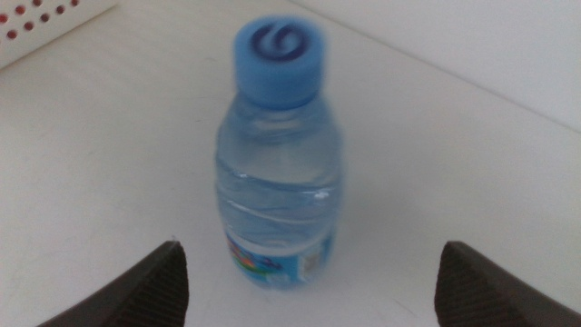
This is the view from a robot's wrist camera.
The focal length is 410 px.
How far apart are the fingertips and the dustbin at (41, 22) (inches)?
15.0 in in a straight line.

